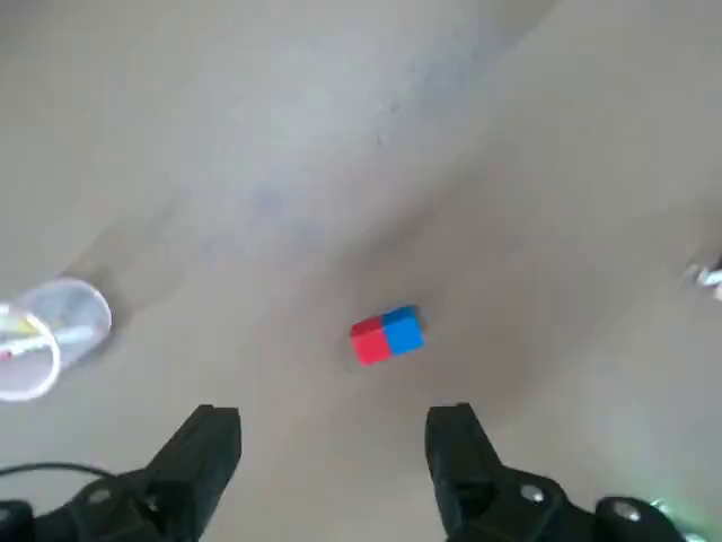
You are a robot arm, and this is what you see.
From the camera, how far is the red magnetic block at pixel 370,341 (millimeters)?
454 mm
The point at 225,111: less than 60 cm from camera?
yes
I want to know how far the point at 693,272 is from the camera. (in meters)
0.484 m
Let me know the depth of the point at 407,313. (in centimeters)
46.3 cm
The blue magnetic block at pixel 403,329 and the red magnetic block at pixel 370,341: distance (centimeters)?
3.6 cm
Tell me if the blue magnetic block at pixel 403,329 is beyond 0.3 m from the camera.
yes
